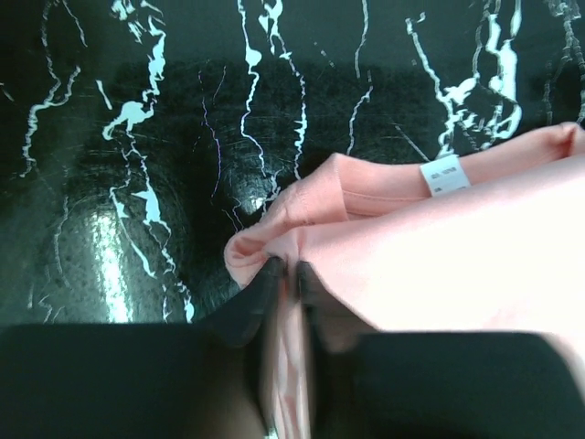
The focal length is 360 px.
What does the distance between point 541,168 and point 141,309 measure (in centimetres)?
21.1

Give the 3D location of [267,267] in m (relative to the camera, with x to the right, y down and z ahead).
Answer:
(-0.010, 0.016, 0.130)

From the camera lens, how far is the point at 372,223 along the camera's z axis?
16.1 cm

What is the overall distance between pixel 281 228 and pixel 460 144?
0.373 ft

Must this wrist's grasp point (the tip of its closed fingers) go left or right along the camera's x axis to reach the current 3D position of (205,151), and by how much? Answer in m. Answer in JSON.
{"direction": "left", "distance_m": 0.038}

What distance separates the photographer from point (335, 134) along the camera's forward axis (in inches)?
6.85

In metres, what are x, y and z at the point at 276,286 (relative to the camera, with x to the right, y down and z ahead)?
(-0.006, 0.022, 0.125)

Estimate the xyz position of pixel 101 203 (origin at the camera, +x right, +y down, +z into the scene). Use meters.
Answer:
(-0.082, -0.008, 0.151)

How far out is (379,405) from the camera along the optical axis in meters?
0.033

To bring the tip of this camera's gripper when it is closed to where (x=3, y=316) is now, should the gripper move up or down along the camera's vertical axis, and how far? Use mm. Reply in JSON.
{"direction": "down", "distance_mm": 20}

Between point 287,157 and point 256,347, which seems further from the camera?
point 287,157

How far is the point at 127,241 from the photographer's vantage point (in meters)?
0.157

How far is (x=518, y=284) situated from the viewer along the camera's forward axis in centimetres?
18.9

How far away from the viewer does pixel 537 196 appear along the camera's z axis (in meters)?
0.175

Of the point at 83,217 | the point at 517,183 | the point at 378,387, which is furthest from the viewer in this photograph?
the point at 517,183

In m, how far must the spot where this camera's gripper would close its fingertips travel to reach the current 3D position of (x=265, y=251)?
0.014

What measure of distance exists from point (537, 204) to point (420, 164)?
6.0cm

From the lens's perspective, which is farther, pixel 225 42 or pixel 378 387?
pixel 225 42

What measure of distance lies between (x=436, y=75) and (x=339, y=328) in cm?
15.8

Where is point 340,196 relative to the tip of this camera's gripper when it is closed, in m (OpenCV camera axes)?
(0.023, -0.032, 0.015)

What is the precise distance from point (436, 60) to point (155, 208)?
0.514 ft

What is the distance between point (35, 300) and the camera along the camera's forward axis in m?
0.151

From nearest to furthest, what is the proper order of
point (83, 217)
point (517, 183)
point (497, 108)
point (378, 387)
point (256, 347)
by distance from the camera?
point (378, 387) < point (256, 347) < point (83, 217) < point (517, 183) < point (497, 108)

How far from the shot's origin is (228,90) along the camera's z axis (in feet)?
0.511

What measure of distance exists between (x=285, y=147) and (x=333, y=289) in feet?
0.227

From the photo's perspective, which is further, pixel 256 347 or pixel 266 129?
pixel 266 129

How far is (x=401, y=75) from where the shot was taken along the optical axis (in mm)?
178
